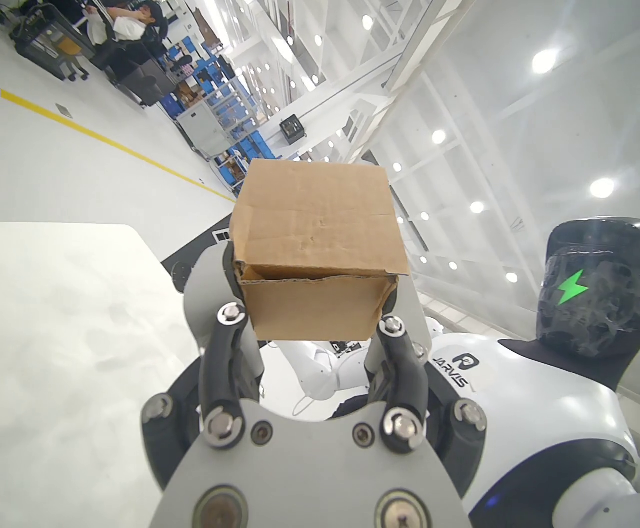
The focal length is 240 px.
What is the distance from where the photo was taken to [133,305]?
1.877 ft

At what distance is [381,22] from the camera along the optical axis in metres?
5.67

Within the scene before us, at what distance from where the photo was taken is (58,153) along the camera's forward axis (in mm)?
1533

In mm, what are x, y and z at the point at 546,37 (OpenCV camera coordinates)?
(4190, -4108, 3592)

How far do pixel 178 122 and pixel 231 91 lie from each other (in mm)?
1581

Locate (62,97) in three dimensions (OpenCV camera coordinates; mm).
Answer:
(-2227, -1516, 1886)

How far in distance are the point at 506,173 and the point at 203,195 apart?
6780mm

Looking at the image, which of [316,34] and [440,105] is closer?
[440,105]

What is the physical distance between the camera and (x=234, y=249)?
10.4cm

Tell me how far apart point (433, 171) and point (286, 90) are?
213.44 inches

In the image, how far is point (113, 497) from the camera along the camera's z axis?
0.31 meters

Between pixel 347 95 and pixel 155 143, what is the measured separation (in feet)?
18.95

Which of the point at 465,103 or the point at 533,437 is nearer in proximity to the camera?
the point at 533,437

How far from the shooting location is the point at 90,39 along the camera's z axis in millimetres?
2016

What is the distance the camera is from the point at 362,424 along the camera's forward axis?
6.2 centimetres

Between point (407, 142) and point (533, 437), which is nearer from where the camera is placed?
point (533, 437)

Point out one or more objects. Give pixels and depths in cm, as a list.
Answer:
- carton [318, 241]: 10.6 cm

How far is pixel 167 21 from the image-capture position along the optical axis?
9.898ft
